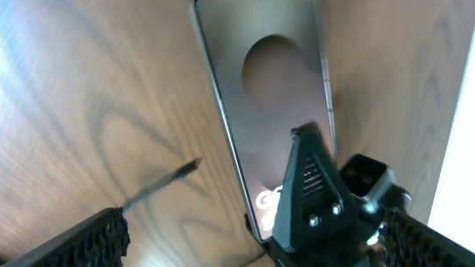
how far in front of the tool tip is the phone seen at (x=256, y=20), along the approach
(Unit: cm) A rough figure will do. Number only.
9

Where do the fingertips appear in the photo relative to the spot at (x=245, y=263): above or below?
above

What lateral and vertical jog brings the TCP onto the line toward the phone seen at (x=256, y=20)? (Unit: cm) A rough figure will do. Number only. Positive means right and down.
0, -6

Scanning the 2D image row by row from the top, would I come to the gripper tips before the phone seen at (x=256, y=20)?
no

